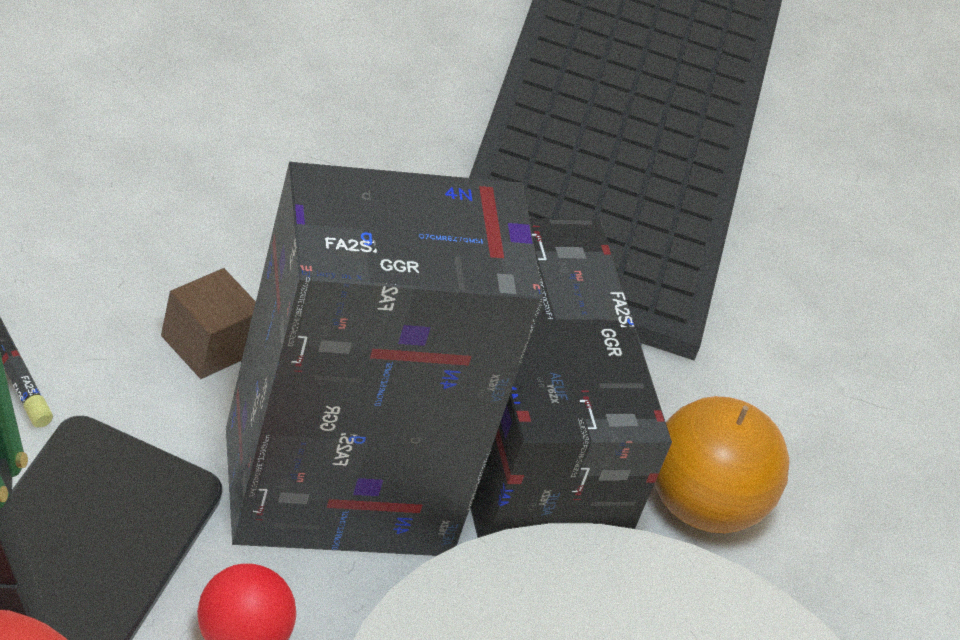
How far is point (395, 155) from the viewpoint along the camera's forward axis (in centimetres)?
127.7

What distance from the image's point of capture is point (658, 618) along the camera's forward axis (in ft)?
3.599

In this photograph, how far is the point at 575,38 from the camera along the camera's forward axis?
4.433 feet

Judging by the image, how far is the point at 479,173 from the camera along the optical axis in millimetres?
1261

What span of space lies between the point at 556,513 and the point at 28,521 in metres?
0.222

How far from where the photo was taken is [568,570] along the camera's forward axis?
1.096 metres

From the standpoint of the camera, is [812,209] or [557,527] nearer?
[557,527]

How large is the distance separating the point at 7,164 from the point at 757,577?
402 millimetres

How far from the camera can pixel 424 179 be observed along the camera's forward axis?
1.024 m

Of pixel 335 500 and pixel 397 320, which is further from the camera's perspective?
pixel 335 500

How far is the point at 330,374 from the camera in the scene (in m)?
1.012

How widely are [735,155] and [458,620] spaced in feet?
1.157

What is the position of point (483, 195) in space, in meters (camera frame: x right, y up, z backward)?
(0.001, 0.050, -1.026)

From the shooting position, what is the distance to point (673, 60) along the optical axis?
1356mm

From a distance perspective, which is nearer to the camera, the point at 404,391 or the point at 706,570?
the point at 404,391

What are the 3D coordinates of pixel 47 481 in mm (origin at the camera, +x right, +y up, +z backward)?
(-181, -68, -1075)

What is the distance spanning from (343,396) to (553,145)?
30.0 cm

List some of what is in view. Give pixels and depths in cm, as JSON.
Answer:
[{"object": "ball", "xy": [246, 605], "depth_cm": 101.7}]
